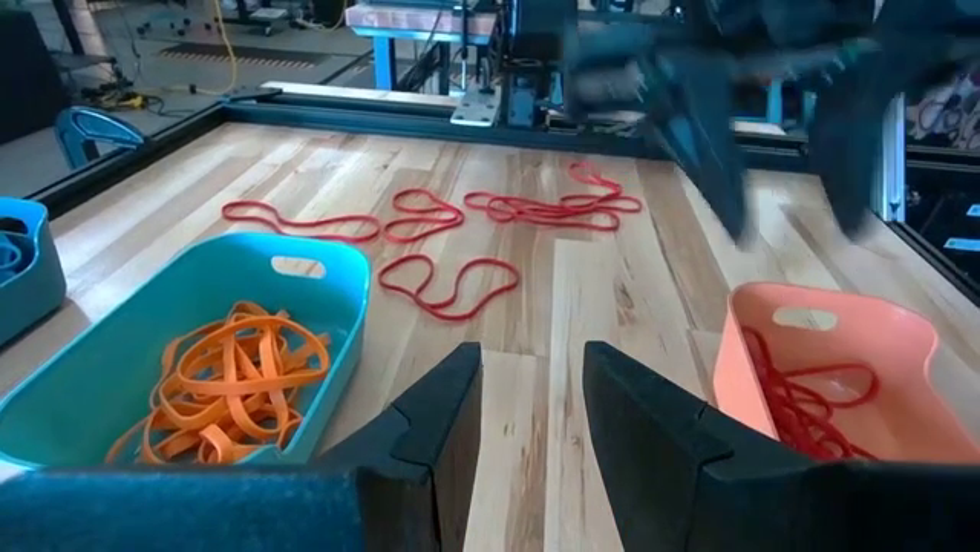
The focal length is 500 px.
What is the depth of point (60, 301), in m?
0.311
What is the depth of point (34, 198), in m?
0.396
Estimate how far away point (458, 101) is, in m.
0.670
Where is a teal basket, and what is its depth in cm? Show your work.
Pixel: (32, 284)
Edge pixels: (32, 201), (32, 324)
Size in the image = 324 - 201 = 123 px
Physical size ≈ 7.3 cm
Depth = focal length · physical size / size in the image = 500 · 7.3 / 123 = 29.7 cm
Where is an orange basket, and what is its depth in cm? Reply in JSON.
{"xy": [904, 427], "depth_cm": 24.8}
